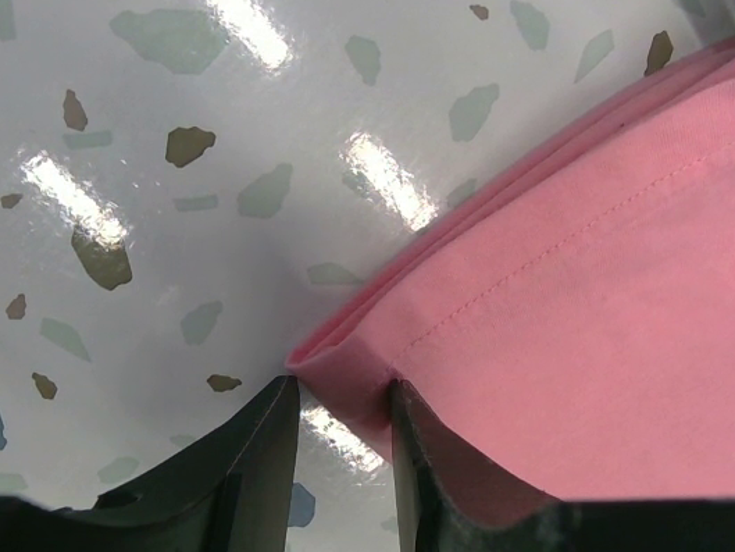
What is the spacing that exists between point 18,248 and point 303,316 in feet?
0.232

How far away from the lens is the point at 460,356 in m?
0.156

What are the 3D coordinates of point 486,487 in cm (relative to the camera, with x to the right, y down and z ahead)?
(1.7, 3.0, 7.5)

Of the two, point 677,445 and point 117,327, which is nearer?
point 117,327

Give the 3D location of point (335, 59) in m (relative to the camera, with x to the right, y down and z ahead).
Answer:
(-0.008, -0.052, 0.133)

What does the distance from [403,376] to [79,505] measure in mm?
98

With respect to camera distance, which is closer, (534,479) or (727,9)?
(727,9)

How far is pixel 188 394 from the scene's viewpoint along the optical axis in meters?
0.146

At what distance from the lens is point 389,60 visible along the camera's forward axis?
135mm

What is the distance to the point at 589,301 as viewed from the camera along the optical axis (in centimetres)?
15.7

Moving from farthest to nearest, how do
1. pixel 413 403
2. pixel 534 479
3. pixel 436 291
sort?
pixel 534 479 > pixel 436 291 > pixel 413 403

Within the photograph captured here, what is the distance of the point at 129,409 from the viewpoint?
0.144 meters

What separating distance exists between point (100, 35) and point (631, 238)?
144mm

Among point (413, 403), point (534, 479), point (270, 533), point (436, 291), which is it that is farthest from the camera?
point (534, 479)

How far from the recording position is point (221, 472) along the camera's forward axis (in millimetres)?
82

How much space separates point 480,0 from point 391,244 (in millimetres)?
64

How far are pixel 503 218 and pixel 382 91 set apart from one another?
45 millimetres

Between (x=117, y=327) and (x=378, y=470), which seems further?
(x=378, y=470)

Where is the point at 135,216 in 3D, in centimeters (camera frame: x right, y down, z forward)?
(-5.7, -1.5, 13.3)

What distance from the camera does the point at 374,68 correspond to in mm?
135

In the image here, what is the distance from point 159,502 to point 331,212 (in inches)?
3.49

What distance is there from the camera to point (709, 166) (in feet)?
0.481

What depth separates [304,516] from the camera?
0.162 metres
